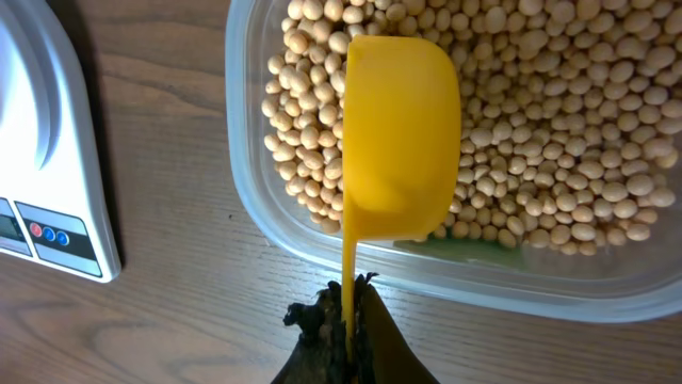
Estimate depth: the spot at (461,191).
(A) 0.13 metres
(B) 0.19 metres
A
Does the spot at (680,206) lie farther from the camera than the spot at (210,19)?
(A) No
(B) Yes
A
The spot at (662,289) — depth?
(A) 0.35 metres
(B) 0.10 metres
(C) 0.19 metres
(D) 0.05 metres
B
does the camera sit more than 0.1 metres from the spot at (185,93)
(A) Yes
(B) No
A
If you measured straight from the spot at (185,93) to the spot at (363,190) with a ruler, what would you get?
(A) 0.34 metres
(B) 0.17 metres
B
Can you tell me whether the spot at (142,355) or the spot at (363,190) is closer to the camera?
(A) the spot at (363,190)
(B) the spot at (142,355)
A
